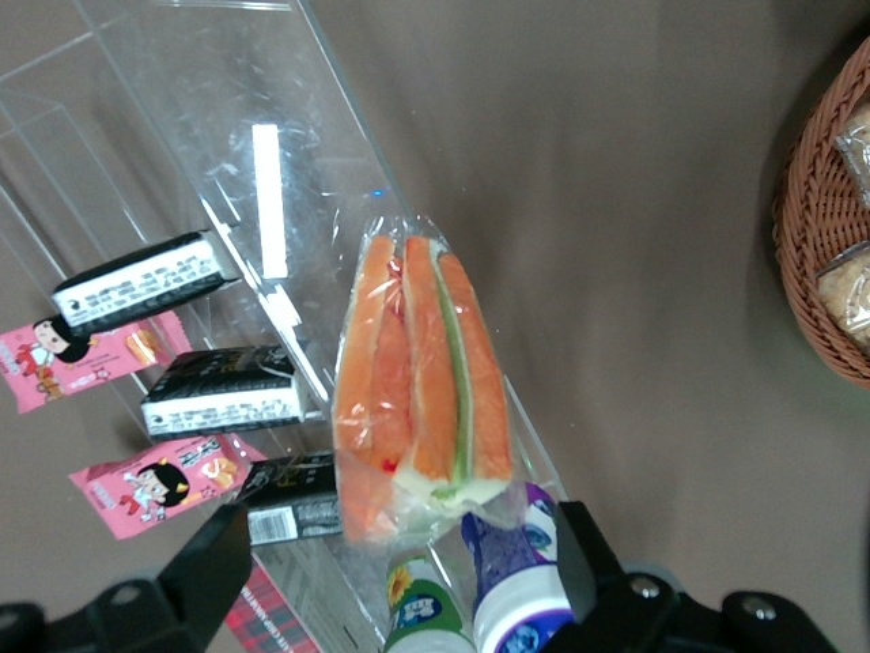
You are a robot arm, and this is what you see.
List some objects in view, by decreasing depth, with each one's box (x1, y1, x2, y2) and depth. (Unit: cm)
1. brown wicker basket: [773, 38, 870, 389], 35.1 cm
2. pink snack packet: [69, 434, 264, 539], 34.5 cm
3. red plaid packet: [224, 555, 321, 653], 32.4 cm
4. pink snack packet: [0, 312, 190, 414], 31.4 cm
5. green bottle: [385, 550, 476, 653], 29.7 cm
6. black snack packet: [237, 452, 343, 546], 26.9 cm
7. purple white bottle: [462, 483, 574, 653], 18.8 cm
8. packaged crab stick sandwich: [333, 220, 514, 543], 14.7 cm

